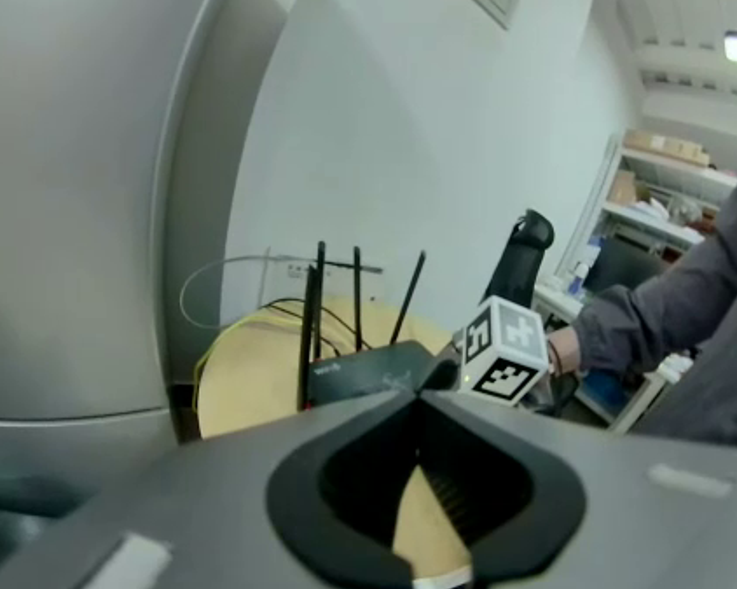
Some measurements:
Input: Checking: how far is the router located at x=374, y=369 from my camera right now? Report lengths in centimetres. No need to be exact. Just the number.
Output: 42
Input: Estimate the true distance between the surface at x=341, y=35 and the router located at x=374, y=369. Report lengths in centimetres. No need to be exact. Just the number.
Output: 65
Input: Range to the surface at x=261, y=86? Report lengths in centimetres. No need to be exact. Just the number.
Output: 42
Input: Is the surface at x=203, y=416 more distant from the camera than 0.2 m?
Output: yes
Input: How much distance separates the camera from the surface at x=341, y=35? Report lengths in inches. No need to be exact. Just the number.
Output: 16
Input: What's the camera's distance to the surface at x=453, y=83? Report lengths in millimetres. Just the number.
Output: 520
